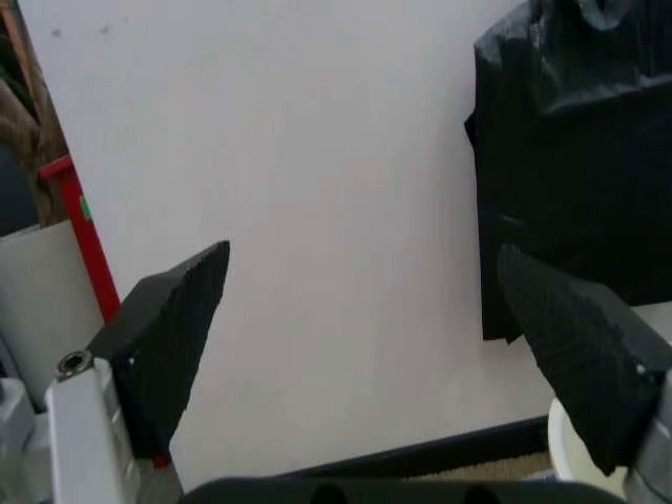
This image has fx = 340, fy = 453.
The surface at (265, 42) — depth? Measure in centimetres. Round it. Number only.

47

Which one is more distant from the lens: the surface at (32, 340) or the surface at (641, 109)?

surface at (32, 340)

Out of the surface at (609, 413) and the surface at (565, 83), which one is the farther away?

surface at (565, 83)

